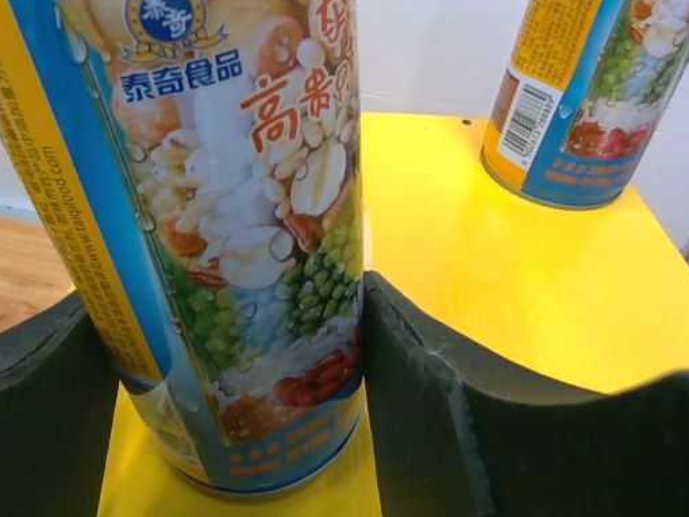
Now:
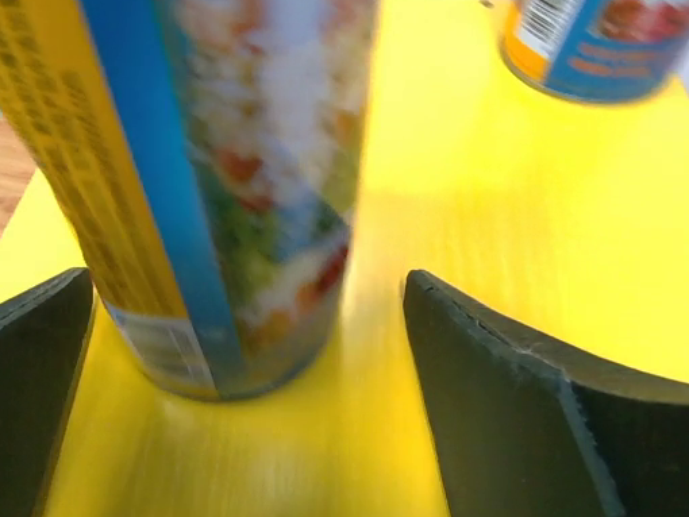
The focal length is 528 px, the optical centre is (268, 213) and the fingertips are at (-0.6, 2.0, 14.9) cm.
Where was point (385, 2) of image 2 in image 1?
[362, 119]
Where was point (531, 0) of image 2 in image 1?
[508, 121]
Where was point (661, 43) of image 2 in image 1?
[619, 160]
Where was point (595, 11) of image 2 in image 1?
[562, 133]
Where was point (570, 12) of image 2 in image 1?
[541, 132]
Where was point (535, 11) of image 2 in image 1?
[512, 130]
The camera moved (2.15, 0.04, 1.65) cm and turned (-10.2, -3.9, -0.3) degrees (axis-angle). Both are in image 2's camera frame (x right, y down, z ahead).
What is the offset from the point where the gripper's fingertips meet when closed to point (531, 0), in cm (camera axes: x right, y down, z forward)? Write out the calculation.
In image 1: (508, 121)
Lens distortion: small
Without the rotation = (508, 121) rotated by (10.2, 3.9, 0.3) degrees = (567, 16)
Parallax in x = 567 - 531 = 36 px
Pixels from centre = 567 - 268 = 299 px
Depth = (focal length * move right - pixels from centre * move ahead) / parallax = (528 * 2.15 - 299 * 1.65) / 36 = (1135.2 - 493.35) / 36 = 641.85 / 36 = 17.8 cm
Right of the camera: about 9.0 cm
Down from the camera: about -7.3 cm
Offset = (right, down, depth) - fingertips = (9.0, -7.3, 17.8) - (-0.6, 2.0, 14.9) = (9.6, -9.3, 2.9) cm
Would closing now pinch that exact spot? no
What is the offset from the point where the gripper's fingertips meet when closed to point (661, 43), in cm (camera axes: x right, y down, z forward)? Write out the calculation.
In image 1: (619, 160)
Lens distortion: small
Without the rotation = (619, 160) rotated by (10.2, 3.9, 0.3) degrees = (688, 59)
Parallax in x = 688 - 661 = 27 px
Pixels from centre = 688 - 268 = 420 px
Depth = (focal length * move right - pixels from centre * move ahead) / parallax = (528 * 2.15 - 420 * 1.65) / 27 = (1135.2 - 693) / 27 = 442.2 / 27 = 16.4 cm
Right of the camera: about 12.3 cm
Down from the camera: about -5.3 cm
Offset = (right, down, depth) - fingertips = (12.3, -5.3, 16.4) - (-0.6, 2.0, 14.9) = (12.9, -7.3, 1.5) cm
Would closing now pinch that exact spot? no
